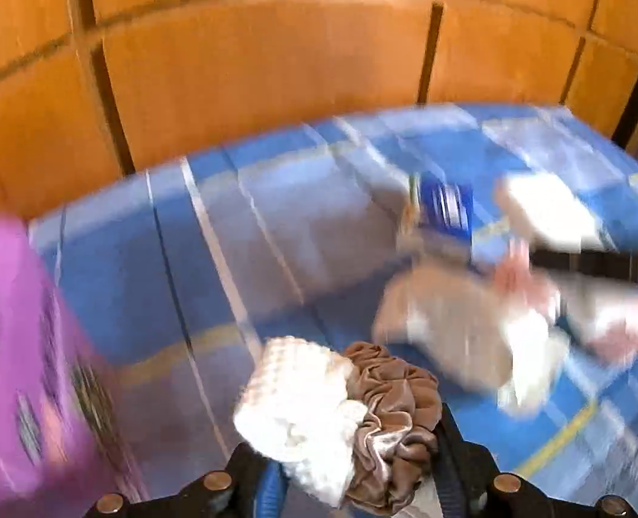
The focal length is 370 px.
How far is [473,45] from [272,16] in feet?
0.955

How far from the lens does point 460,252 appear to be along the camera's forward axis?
249 mm

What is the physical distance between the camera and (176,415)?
0.592 feet

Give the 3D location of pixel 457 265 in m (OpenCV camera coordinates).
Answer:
(0.099, 0.003, 0.254)

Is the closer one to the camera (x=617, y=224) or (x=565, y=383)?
(x=565, y=383)

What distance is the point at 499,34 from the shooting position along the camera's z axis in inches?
16.91

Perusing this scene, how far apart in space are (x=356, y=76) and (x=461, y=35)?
168 mm

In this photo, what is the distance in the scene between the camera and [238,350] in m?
0.209

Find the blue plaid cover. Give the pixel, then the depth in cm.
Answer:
(242, 266), 25.2 cm

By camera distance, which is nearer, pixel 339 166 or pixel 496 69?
pixel 339 166

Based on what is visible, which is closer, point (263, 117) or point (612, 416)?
point (612, 416)

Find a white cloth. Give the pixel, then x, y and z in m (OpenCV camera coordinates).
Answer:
(298, 410), at (-0.006, 0.038, 0.088)

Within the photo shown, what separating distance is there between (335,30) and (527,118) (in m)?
0.310

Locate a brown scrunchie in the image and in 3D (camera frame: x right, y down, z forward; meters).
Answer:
(394, 423), at (0.020, 0.043, 0.090)

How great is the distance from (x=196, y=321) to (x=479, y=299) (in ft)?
0.555

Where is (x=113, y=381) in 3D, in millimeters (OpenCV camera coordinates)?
(-122, 66, 184)

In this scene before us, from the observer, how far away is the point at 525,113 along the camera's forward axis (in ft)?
1.558

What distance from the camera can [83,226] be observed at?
0.286m

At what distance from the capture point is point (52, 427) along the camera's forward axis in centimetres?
8.8

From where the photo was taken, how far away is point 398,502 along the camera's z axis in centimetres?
8.4
